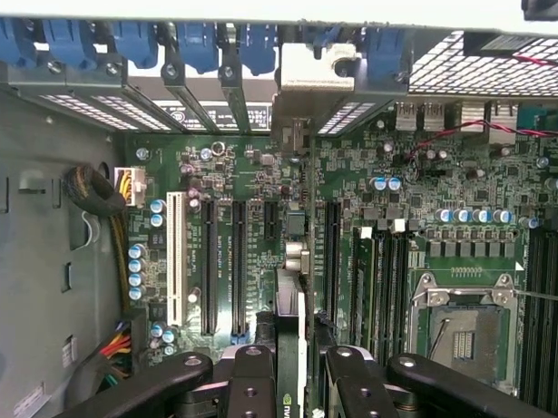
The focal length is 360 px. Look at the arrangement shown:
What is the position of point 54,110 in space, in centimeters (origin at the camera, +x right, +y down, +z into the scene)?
(-10.0, -4.4, 15.8)

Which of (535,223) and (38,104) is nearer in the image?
(38,104)

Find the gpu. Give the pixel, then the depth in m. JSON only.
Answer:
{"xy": [290, 353], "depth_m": 0.127}

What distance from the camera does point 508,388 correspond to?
0.819 feet

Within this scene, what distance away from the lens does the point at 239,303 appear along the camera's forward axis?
23.9 centimetres

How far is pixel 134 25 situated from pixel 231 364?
0.355 feet

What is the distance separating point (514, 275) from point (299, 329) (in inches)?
7.77

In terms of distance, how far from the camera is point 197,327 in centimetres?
23.8

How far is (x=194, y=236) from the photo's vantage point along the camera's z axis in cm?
23.6

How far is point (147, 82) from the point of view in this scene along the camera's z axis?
0.133 metres

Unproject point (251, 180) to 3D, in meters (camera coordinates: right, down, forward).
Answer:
(-0.018, -0.019, 0.237)

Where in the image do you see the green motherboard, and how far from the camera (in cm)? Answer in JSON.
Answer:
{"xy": [259, 236], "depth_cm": 23.9}

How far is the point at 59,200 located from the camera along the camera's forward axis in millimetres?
172

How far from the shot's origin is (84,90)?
131mm

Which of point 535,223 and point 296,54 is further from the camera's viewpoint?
point 535,223

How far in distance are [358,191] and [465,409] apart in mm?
168

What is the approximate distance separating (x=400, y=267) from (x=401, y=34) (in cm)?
16.5

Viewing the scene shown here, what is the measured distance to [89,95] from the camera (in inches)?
5.43

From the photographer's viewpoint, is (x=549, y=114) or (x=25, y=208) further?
(x=549, y=114)
